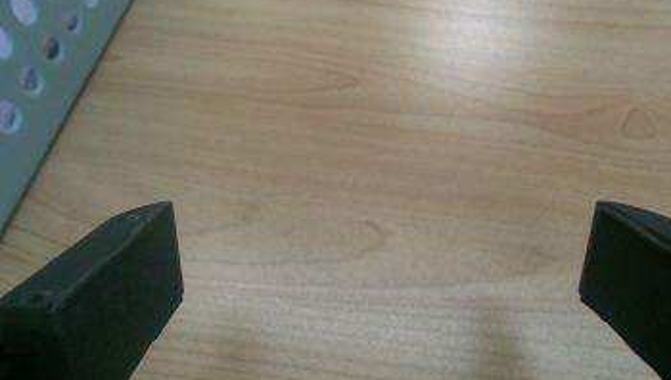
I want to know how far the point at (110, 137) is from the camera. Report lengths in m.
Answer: I'd say 0.151 m.
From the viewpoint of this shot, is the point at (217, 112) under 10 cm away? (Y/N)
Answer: N
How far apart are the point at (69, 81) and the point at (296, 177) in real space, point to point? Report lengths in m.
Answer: Roughly 0.091 m in a straight line.
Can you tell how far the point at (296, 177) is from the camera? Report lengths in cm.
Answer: It's about 14.1 cm away.
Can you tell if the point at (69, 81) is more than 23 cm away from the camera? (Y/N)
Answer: N
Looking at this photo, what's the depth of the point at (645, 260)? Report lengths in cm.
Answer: That's 7.0 cm.
